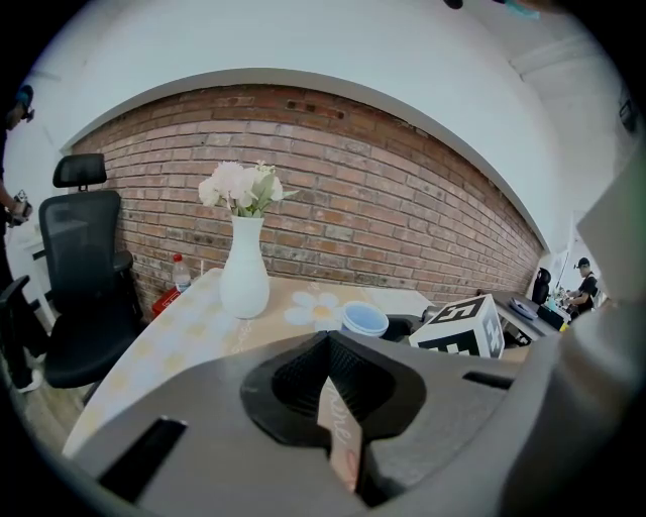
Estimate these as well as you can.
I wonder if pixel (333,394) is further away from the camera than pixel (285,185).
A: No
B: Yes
A
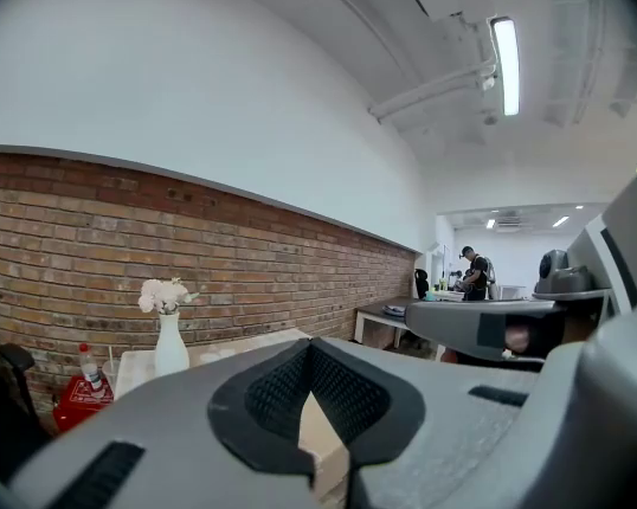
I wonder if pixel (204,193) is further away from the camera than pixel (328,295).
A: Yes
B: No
B
